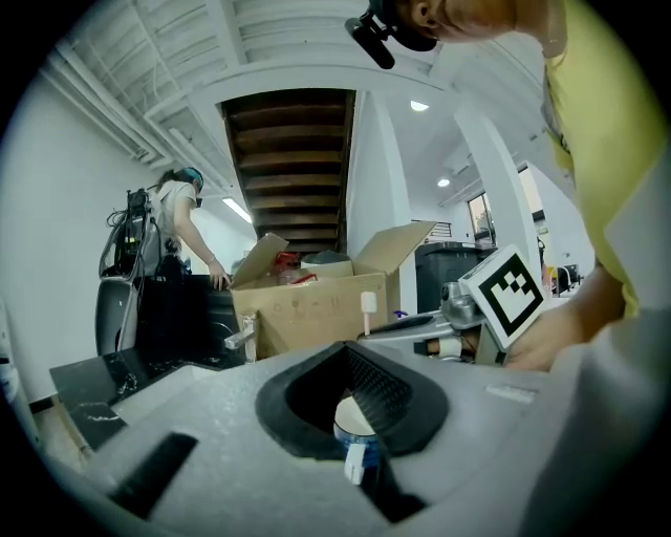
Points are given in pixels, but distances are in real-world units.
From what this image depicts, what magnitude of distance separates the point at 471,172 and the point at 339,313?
25.339ft

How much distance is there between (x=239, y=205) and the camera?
270.8cm

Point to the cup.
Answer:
[354,420]

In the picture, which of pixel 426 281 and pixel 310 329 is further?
pixel 426 281

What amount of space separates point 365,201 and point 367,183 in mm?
174

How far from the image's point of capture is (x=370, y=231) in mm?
1282

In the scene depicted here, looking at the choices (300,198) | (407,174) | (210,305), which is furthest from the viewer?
(407,174)

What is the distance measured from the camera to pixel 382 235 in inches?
36.22

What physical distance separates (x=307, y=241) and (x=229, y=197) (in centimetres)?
170.2

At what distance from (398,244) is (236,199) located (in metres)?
3.17

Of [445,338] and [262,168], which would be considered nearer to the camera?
[445,338]

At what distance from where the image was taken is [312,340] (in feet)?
1.55

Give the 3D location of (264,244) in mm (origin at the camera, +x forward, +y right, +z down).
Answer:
(553, -275, -80)

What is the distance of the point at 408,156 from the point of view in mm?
4454

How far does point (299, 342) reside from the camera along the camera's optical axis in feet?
1.55

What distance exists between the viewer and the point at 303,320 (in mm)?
469

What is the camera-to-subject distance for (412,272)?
2.568 feet

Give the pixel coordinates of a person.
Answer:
[185,227]

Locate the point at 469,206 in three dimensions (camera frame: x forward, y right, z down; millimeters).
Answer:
(6595, 6772, -3151)
